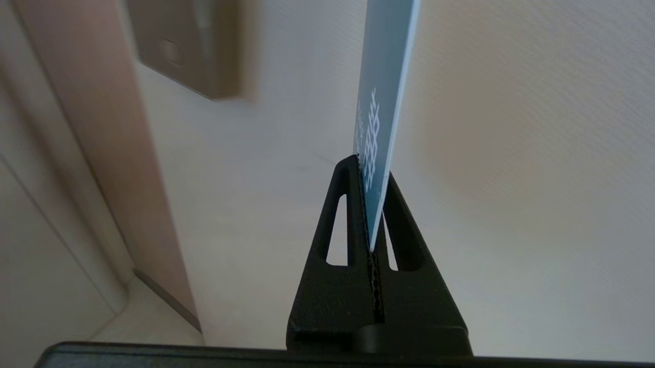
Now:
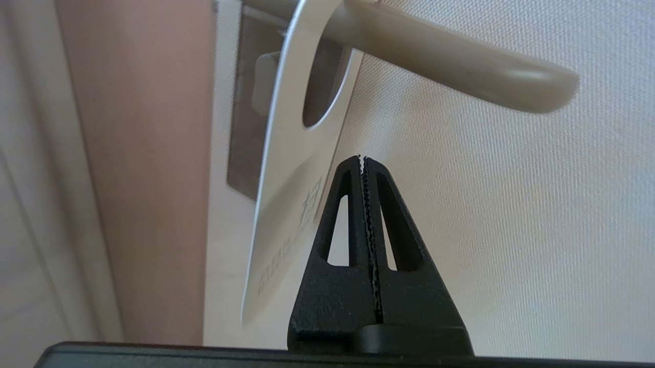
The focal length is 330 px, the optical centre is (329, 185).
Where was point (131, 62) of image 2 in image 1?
out of view
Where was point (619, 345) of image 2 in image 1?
[532, 201]
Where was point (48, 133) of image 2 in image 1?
out of view
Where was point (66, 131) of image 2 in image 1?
out of view
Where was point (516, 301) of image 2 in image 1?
[423, 163]
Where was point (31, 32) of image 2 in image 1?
out of view
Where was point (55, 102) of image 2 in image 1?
out of view
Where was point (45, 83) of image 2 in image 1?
out of view
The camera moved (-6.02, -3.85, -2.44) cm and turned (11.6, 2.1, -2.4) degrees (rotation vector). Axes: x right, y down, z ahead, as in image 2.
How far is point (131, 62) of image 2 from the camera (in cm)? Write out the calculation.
In image 1: out of view, so can't triangulate
Depth ≈ 31.3 cm
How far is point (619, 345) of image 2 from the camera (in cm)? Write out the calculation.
In image 1: (532, 201)
Lens distortion: small
Corrected for the turn = (532, 201) rotated by (-11.6, -2.1, 2.4) degrees = (520, 277)
Parallax in x = 520 - 619 = -99 px
Pixels from centre = 520 - 329 = 191 px
Depth = (focal length · move right - pixels from centre · move ahead) / parallax = (330 · (-6.02) - 191 · (-2.44)) / (-99) = (-1986.6 - (-466.04)) / (-99) = -1520.56 / (-99) = 15.4 cm
